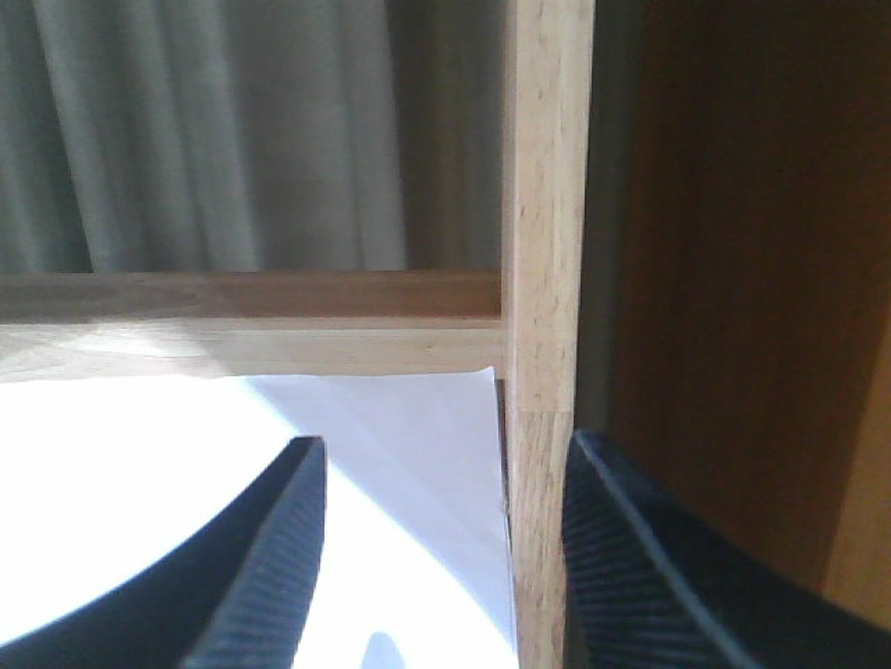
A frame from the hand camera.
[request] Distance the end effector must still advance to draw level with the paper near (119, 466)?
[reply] 0.141 m.
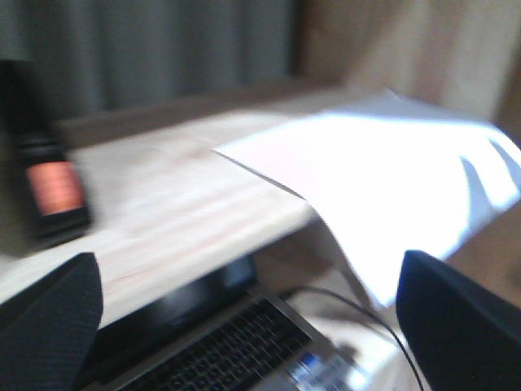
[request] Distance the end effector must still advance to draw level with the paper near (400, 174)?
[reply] 0.223 m.
